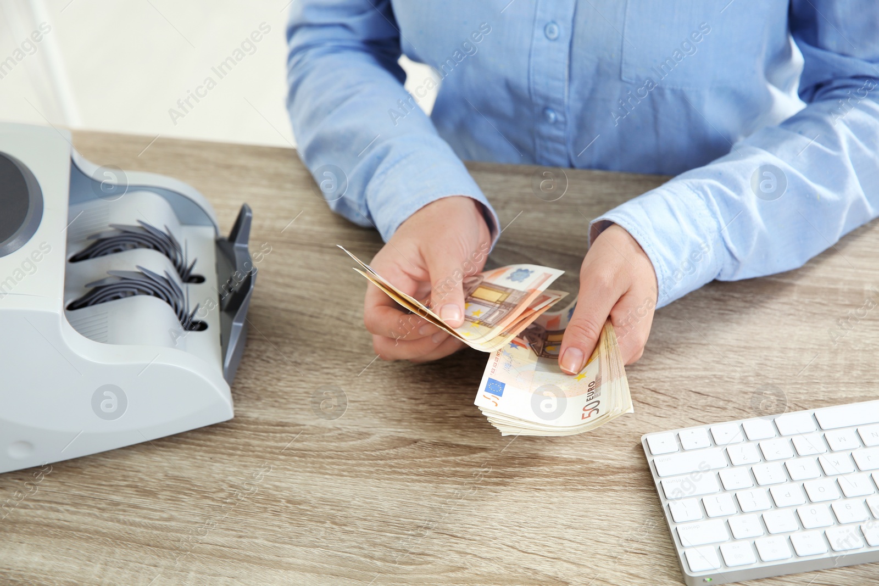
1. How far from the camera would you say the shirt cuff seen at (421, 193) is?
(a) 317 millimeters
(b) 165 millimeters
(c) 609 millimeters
(c)
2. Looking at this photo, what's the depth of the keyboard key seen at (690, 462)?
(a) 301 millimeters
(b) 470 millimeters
(b)
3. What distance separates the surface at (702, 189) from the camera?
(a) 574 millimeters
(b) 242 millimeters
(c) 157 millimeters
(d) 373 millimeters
(a)
